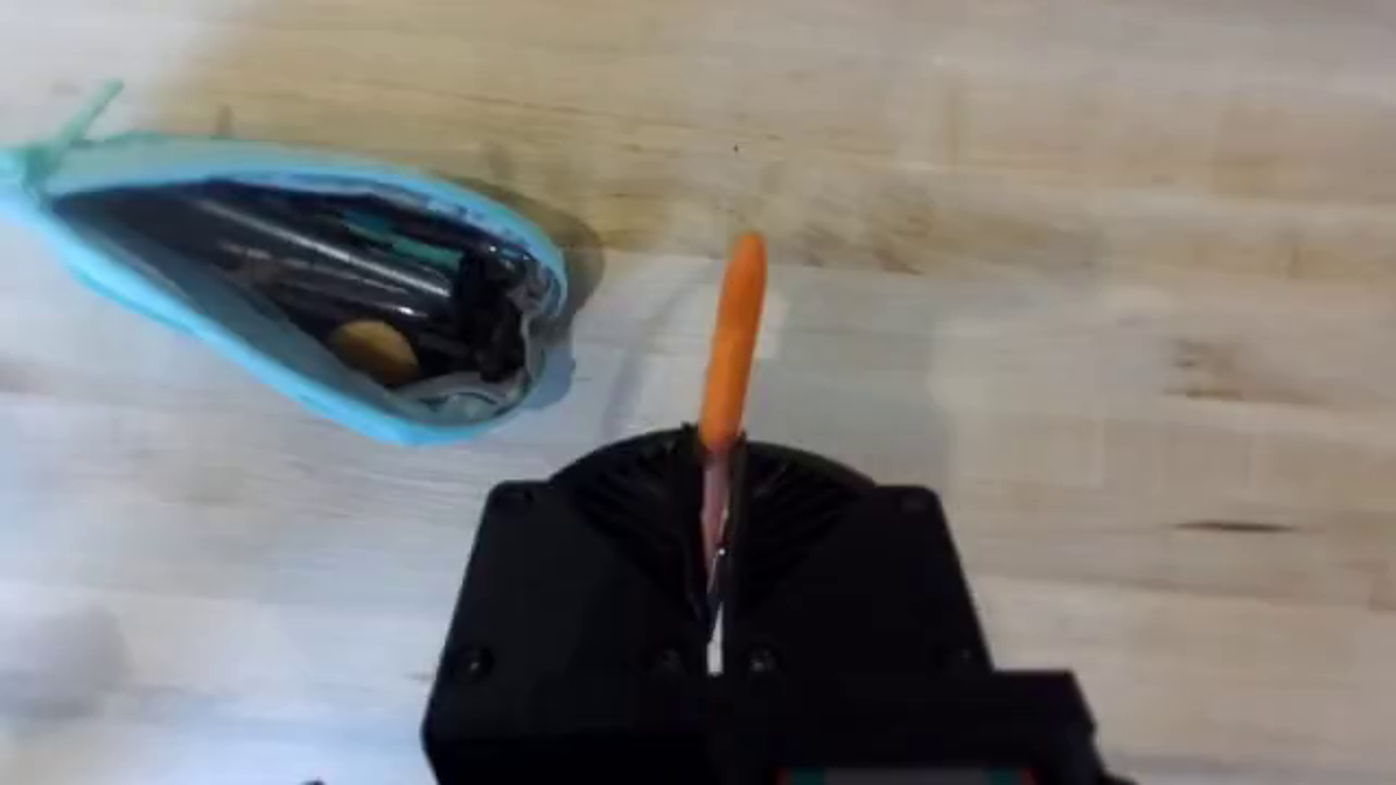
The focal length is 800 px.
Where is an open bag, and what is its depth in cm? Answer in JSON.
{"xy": [328, 275], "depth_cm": 33.5}
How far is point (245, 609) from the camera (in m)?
0.382
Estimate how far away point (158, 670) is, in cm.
38.4
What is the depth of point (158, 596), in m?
0.382
